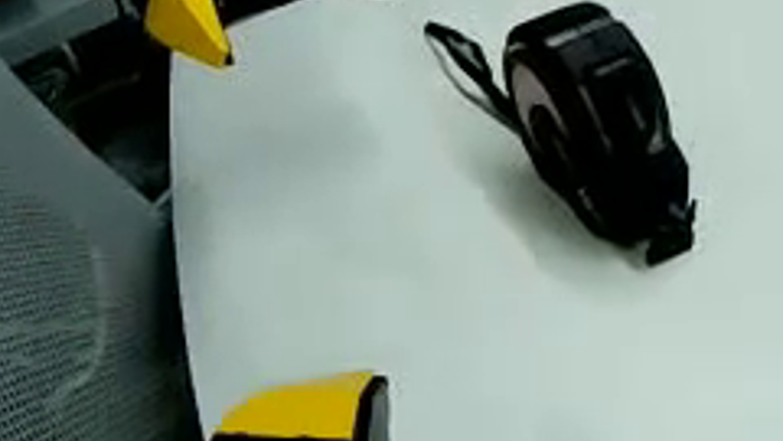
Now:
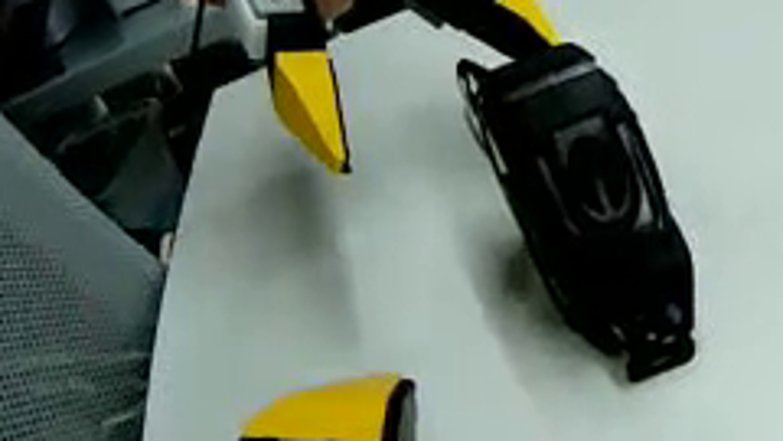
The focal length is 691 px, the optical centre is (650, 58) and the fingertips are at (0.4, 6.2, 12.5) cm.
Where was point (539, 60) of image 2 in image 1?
[564, 15]
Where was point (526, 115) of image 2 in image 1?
[563, 57]
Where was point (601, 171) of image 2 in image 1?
[633, 96]
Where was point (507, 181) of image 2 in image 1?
[536, 112]
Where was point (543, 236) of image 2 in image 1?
[572, 153]
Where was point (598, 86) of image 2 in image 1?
[622, 35]
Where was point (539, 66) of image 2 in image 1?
[566, 19]
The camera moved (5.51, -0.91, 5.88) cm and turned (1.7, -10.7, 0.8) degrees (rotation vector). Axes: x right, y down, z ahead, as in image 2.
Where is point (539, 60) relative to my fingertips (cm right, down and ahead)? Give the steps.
Match in image 1: (564, 15)
Lens distortion: small
Without the rotation = (564, 15) rotated by (-1.7, 10.7, -0.8) degrees = (693, 36)
Parallax in x = 693 - 539 = 154 px
Pixels from centre = 693 - 650 = 43 px
Depth = (focal length * move right - pixels from centre * move ahead) / parallax = (691 * 5.51 - 43 * 5.88) / 154 = (3807.41 - 252.84) / 154 = 3554.57 / 154 = 23.1 cm
Right of the camera = (x - centre x) * depth / focal length = (539 - 650) * 23.1 / 691 = -3.7 cm
Down from the camera = (y - centre y) * depth / focal length = (60 - 58) * 23.1 / 691 = 0.1 cm
From the fingertips = (right, down, depth) - fingertips = (-3.7, 0.1, 23.1) - (0.4, 6.2, 12.5) = (-4.1, -6.1, 10.6) cm
Between the fingers? no
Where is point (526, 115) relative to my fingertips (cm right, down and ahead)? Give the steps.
Match in image 1: (563, 57)
Lens distortion: small
Without the rotation = (563, 57) rotated by (-1.7, 10.7, -0.8) degrees = (693, 78)
Parallax in x = 693 - 526 = 167 px
Pixels from centre = 693 - 650 = 43 px
Depth = (focal length * move right - pixels from centre * move ahead) / parallax = (691 * 5.51 - 43 * 5.88) / 167 = (3807.41 - 252.84) / 167 = 3554.57 / 167 = 21.3 cm
Right of the camera = (x - centre x) * depth / focal length = (526 - 650) * 21.3 / 691 = -3.8 cm
Down from the camera = (y - centre y) * depth / focal length = (115 - 58) * 21.3 / 691 = 1.8 cm
From the fingertips = (right, down, depth) - fingertips = (-3.8, 1.8, 21.3) - (0.4, 6.2, 12.5) = (-4.2, -4.4, 8.8) cm
Between the fingers? no
